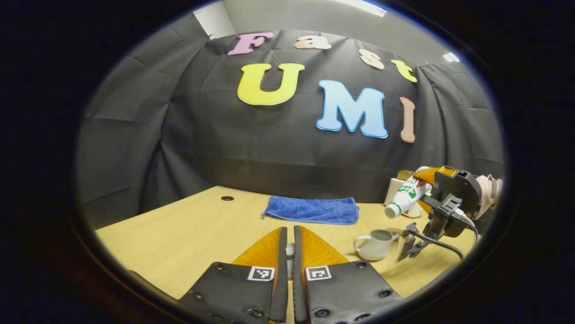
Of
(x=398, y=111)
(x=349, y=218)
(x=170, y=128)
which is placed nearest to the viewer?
(x=349, y=218)

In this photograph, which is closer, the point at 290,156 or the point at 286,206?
the point at 286,206

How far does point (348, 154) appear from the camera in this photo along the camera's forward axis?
68.0 cm

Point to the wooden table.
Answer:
(198, 234)

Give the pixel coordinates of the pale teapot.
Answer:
(373, 246)

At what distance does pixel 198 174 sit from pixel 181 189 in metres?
0.15

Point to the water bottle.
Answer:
[404, 197]

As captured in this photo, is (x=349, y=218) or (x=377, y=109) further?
(x=377, y=109)

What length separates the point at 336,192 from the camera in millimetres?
705

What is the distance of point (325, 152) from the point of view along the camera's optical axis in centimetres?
68.5

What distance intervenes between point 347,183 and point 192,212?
2.276 ft

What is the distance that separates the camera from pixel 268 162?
2.267 ft

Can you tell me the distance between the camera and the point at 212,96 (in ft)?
2.00

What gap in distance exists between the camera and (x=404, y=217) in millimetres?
481

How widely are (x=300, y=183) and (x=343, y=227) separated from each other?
341 mm

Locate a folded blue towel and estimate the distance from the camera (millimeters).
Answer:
[312,209], 521 millimeters

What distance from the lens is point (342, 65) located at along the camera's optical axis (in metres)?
0.67

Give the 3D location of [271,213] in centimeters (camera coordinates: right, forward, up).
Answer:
(-6.8, 47.7, -19.1)

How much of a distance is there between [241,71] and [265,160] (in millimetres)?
596

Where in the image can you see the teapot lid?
(290, 249)

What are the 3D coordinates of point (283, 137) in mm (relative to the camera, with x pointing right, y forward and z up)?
(-34, 682, 150)

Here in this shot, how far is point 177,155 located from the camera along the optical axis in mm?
620
